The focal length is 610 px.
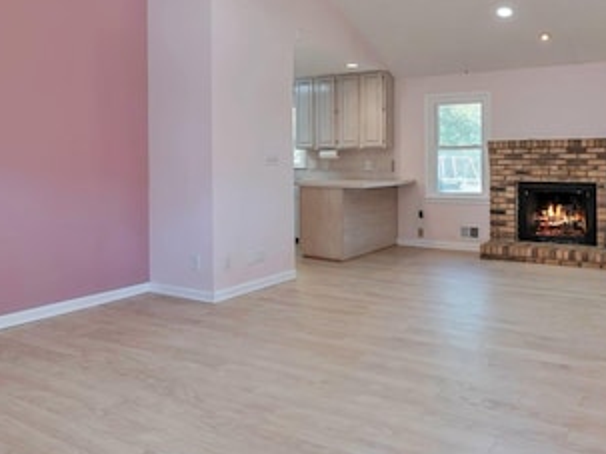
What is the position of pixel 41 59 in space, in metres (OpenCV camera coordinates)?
(-1.89, -1.23, 4.45)

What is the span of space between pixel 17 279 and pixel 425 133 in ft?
16.4

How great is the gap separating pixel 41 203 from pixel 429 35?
432 cm

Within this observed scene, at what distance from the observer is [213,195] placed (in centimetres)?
494

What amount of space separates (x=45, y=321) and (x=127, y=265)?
0.83 meters

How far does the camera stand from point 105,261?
5071 mm

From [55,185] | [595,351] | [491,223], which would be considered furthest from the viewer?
[491,223]

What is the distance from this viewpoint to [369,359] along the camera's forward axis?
3657mm

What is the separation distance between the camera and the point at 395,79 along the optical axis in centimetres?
776

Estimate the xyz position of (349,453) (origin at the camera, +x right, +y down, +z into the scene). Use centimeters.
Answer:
(19, 90, 255)

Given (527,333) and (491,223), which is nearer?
(527,333)

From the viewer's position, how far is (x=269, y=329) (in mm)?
4308

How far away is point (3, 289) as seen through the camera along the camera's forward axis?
175 inches

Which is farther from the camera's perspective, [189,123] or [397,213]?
[397,213]

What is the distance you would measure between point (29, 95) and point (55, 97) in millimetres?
194

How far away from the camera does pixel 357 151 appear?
835cm

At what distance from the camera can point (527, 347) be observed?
12.4 ft

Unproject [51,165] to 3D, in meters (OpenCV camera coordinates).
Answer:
(-1.84, -0.48, 4.60)

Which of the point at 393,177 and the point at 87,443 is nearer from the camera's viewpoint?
the point at 87,443

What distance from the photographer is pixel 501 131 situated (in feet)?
23.3

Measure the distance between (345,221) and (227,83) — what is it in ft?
8.11

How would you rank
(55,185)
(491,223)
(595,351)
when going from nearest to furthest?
1. (595,351)
2. (55,185)
3. (491,223)

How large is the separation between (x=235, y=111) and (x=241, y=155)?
38cm
